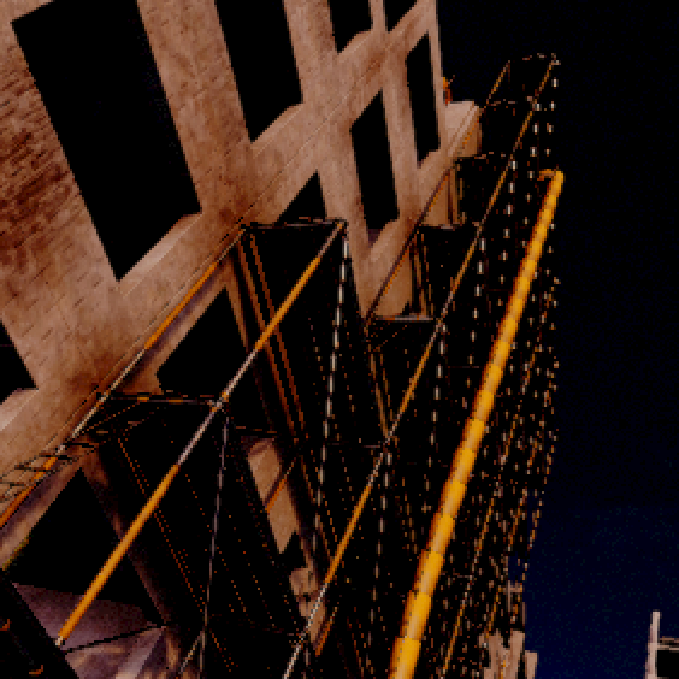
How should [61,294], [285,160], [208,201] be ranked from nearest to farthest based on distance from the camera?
[61,294] < [208,201] < [285,160]

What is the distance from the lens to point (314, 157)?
14478 mm

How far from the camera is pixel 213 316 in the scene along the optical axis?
12547 millimetres

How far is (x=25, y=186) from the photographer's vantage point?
7.82 metres

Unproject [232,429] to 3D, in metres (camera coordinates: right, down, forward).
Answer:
(-1.17, 0.99, 8.18)

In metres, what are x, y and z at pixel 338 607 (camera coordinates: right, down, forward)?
(-0.04, 5.82, 15.94)

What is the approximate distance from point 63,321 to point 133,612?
4.85 m

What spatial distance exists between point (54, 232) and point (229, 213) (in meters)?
3.80

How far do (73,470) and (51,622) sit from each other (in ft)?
13.2

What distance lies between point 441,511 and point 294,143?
283 inches

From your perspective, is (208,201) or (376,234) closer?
(208,201)

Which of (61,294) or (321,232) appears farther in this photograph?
(321,232)

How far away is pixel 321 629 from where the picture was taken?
15073 millimetres

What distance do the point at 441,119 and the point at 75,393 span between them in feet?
53.2

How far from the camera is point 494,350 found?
1930 centimetres

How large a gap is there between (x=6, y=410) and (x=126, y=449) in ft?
5.26

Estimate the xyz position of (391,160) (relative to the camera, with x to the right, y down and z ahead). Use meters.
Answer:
(1.04, -3.78, 18.53)

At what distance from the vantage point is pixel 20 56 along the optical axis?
309 inches

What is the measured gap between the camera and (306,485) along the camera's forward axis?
14316mm

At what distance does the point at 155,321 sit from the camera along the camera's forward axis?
9.82 meters

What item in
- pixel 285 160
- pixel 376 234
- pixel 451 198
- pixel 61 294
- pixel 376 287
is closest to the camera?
pixel 61 294

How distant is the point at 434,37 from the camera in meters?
21.4

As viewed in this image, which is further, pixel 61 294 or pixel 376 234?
pixel 376 234
